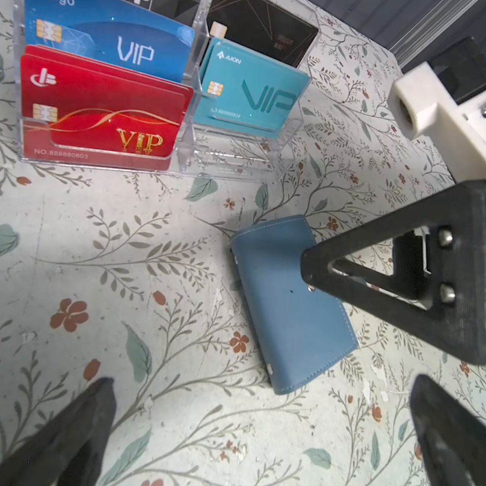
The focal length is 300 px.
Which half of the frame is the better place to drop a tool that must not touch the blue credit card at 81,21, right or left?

right

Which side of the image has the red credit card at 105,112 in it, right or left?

left

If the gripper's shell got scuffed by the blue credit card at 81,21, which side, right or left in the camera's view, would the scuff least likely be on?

right

